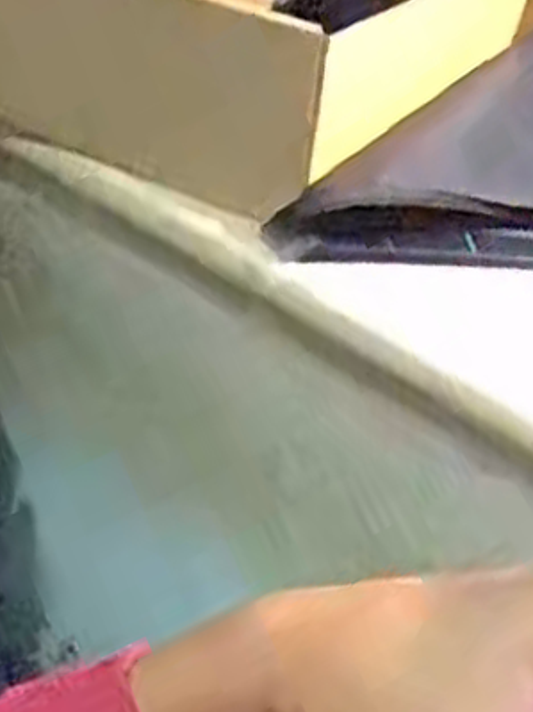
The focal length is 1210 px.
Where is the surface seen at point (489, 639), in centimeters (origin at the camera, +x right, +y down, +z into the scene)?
(4.9, 6.2, 27.1)

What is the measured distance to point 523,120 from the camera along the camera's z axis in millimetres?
658

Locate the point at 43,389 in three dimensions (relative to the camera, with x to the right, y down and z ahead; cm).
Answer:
(-14.1, 2.1, 76.5)

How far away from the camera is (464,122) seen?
0.630 metres

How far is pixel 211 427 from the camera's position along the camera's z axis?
70.9 centimetres

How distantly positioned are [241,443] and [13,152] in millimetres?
211

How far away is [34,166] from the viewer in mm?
653

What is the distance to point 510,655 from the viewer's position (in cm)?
26.8

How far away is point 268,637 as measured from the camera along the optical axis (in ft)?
0.955

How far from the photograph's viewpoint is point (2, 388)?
775 millimetres

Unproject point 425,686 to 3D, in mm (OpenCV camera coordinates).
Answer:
(35, 73, 273)

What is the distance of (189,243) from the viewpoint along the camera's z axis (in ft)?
1.992

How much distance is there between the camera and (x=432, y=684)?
0.273 meters
